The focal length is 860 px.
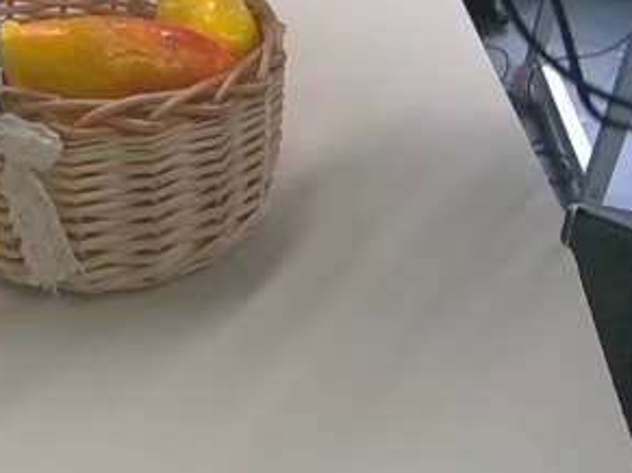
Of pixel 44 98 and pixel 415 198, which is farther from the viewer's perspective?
pixel 415 198

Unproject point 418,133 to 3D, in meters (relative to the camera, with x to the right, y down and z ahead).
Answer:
(0.061, -0.064, 0.542)

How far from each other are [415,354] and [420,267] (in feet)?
0.194

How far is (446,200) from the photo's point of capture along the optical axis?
488 mm

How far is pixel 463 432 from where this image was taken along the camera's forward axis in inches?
14.28

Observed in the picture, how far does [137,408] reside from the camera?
1.128 ft

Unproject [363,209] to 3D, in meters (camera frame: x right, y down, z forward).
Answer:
(0.024, -0.015, 0.472)

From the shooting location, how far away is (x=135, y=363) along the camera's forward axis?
0.360 metres

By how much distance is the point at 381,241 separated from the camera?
1.482 ft

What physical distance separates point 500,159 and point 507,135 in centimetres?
3.1

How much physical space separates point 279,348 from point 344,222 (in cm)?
10.1

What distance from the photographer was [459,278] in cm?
43.8

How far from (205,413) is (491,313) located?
14.9cm

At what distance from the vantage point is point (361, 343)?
392 millimetres

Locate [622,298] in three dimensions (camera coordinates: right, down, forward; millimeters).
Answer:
(32, 6, 98)

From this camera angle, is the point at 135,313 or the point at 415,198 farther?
the point at 415,198

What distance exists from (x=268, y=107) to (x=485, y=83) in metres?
0.262

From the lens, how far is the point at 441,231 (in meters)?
0.466

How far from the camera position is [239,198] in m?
0.403

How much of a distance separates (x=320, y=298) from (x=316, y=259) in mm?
29
